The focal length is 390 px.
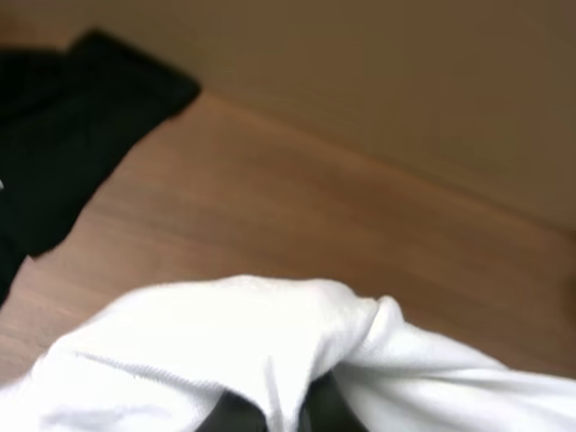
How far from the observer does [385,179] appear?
1.967ft

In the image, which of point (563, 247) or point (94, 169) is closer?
point (94, 169)

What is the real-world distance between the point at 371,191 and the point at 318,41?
224 millimetres

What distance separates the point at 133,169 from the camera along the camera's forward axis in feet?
1.637

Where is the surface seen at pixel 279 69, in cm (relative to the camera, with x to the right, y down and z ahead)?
(-1.2, -19.7, 52.1)

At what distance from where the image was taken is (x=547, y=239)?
0.621 metres

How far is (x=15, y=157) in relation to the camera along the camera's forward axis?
0.451 metres

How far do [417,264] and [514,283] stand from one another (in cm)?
15.5

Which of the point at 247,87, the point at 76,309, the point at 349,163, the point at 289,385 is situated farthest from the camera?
the point at 349,163

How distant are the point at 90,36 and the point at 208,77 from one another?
17.8 cm

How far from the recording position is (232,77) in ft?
1.814

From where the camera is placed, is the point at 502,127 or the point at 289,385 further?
the point at 502,127

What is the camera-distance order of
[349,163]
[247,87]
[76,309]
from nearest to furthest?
[76,309], [247,87], [349,163]

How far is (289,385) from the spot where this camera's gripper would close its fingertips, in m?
0.025

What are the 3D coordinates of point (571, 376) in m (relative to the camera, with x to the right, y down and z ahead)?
(0.368, 0.208, 0.500)

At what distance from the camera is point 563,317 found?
1.795 feet

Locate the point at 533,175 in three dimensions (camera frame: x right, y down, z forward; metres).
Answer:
(0.354, -0.058, 0.558)

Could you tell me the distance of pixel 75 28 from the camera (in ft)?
1.815

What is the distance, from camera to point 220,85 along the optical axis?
57.2 cm

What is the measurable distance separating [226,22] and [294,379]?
0.499 meters

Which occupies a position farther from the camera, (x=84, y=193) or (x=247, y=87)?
(x=247, y=87)

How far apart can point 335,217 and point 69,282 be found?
331 millimetres

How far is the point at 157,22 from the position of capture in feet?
1.669

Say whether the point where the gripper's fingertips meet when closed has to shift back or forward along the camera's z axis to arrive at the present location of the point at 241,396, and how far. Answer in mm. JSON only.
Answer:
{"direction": "back", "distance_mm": 30}

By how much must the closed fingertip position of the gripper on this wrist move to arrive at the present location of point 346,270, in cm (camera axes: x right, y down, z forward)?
(7.5, 3.6, 40.4)

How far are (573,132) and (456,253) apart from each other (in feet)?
0.687

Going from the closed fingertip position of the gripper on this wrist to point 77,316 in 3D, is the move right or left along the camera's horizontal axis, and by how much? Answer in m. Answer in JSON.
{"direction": "left", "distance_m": 0.213}
